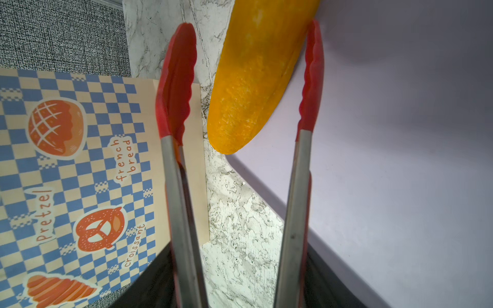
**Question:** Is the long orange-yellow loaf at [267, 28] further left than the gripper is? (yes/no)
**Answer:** no

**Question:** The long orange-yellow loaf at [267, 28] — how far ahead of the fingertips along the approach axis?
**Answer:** 3.7 inches in the pointing direction.

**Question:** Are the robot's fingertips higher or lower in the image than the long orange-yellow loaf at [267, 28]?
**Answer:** In the image, the robot's fingertips appear lower than the long orange-yellow loaf at [267, 28].

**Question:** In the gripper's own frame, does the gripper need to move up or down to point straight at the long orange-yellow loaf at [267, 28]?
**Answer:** You'd move up.

